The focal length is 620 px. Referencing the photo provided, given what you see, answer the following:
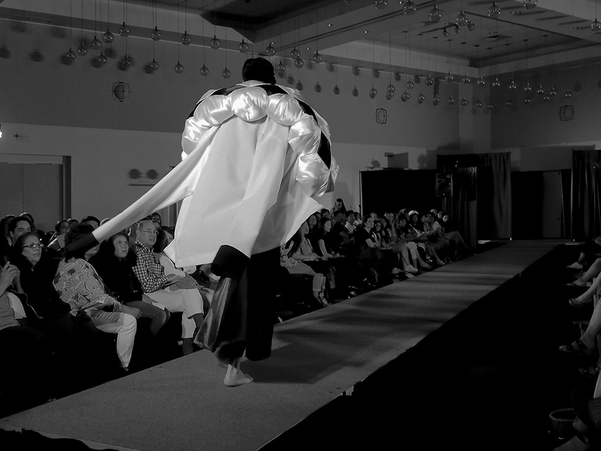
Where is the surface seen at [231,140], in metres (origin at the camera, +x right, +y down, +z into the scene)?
(-0.31, -0.38, 2.75)

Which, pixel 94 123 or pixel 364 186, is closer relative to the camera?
pixel 94 123

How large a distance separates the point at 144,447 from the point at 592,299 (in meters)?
5.03

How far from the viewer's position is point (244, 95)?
8.86ft

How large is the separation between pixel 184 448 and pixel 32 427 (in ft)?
2.06

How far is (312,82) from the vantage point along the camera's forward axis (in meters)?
12.6

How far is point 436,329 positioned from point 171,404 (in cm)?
204

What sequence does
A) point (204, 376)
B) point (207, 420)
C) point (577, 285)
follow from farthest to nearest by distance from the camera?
point (577, 285), point (204, 376), point (207, 420)

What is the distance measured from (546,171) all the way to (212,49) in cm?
790

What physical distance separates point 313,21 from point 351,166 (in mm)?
3879

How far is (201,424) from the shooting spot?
2291 mm

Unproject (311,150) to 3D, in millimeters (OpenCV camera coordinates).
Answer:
(48, -323, 2683)

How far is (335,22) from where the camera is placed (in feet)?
32.6

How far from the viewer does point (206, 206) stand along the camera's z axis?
2.72 metres

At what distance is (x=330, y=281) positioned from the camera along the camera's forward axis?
25.1 feet

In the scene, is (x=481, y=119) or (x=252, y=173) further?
(x=481, y=119)

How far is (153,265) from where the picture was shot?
474 centimetres

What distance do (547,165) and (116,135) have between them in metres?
9.51

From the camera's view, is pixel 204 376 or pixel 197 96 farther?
pixel 197 96

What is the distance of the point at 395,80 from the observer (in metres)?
14.0

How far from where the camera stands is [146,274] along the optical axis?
4683mm

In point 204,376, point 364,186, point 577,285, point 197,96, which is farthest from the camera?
point 364,186

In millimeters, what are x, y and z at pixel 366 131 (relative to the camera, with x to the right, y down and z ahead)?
(1430, -2052, 13535)
